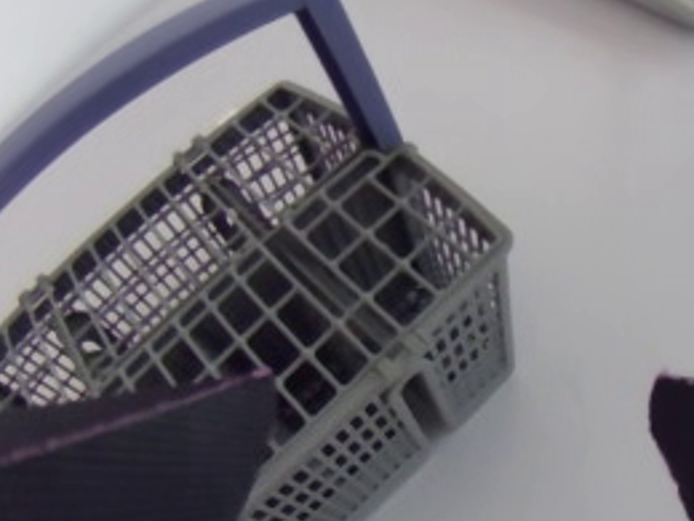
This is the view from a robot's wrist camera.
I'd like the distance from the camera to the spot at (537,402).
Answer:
Approximately 11.4 in.
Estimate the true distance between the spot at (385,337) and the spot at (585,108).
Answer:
Approximately 10.5 in.
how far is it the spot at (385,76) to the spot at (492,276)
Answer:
Approximately 10.9 in.
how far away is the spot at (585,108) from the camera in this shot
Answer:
Approximately 15.0 in.
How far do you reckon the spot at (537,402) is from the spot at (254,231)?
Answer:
Approximately 6.4 in.
